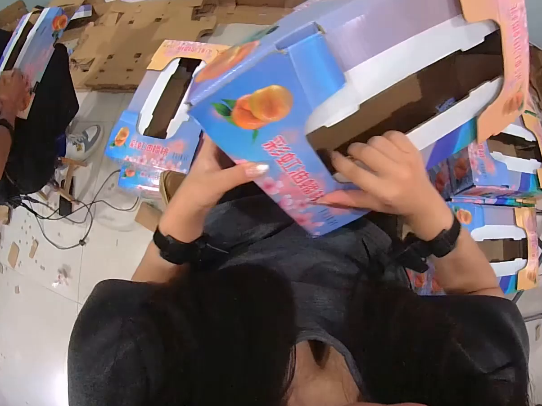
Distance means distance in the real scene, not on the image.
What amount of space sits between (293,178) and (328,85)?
0.11 metres

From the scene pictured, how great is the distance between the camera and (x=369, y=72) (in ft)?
0.71

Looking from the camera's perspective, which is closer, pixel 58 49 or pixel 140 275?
pixel 140 275

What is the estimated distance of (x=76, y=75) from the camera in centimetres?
103.1

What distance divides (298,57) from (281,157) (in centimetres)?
10.3

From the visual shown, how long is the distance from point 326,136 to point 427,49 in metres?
0.19

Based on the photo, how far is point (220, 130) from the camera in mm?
233

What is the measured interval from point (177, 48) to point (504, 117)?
79.4cm

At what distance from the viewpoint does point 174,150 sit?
23.54 inches

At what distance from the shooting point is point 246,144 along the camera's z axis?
25.2 centimetres

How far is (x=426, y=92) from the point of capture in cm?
32.8

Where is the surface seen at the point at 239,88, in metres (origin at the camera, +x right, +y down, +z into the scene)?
(-0.026, -0.090, 0.205)

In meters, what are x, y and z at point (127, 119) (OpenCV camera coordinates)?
(-0.370, -0.206, 0.615)

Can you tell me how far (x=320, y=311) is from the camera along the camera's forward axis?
239 millimetres

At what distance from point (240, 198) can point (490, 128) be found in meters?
0.40

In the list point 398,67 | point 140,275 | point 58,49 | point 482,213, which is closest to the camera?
point 398,67

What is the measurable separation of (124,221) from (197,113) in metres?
0.85

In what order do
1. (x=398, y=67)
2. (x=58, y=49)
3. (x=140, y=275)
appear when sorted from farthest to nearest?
(x=58, y=49) > (x=140, y=275) > (x=398, y=67)

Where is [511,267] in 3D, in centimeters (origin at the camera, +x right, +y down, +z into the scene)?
(64.7, 19.5, 52.2)

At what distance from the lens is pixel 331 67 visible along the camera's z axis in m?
0.20

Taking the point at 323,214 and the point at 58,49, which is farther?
the point at 58,49

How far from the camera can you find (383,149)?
26.0 cm

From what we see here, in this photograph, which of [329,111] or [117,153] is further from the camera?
[117,153]
